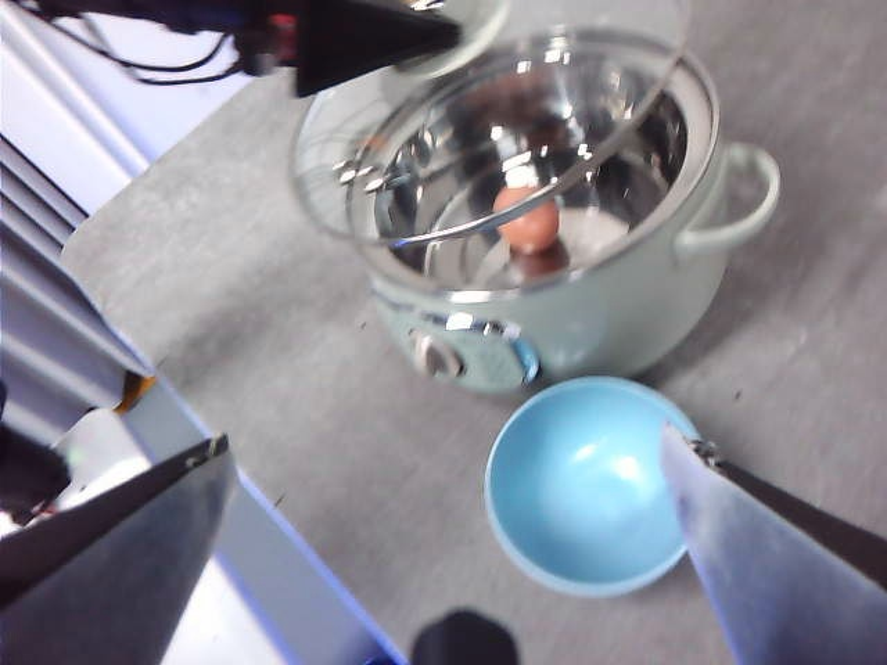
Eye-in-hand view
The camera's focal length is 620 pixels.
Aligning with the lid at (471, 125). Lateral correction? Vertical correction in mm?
14 mm to the right / 47 mm up
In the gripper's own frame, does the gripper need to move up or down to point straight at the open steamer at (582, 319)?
down
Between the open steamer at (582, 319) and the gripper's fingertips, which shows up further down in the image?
the gripper's fingertips
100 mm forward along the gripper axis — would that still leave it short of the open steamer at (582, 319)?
yes
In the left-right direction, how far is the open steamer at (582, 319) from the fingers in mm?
71 mm to the right
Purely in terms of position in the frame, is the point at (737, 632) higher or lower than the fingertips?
lower
